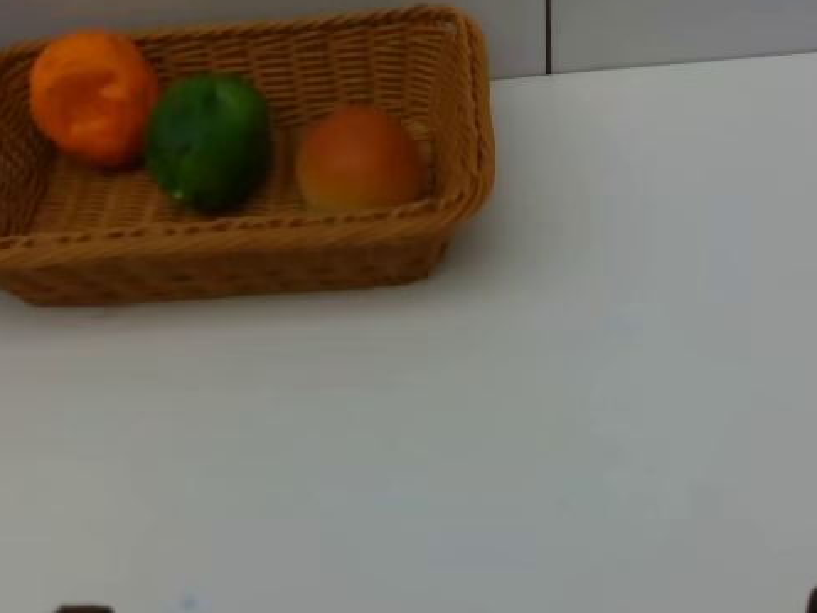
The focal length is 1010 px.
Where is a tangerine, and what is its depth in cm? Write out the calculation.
Position in the image: (93, 93)
Edge pixels: (71, 153), (110, 34)
Size in the image = √((110 - 71)² + (153 - 34)²) = 125 px
Actual size ≈ 6.9 cm
Depth = focal length · actual size / size in the image = 1010 · 6.9 / 125 = 55.8 cm
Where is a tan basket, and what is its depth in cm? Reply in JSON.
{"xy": [194, 256], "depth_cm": 48.3}
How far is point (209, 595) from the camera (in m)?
0.427
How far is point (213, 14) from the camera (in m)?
0.605
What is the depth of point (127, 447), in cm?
48.4
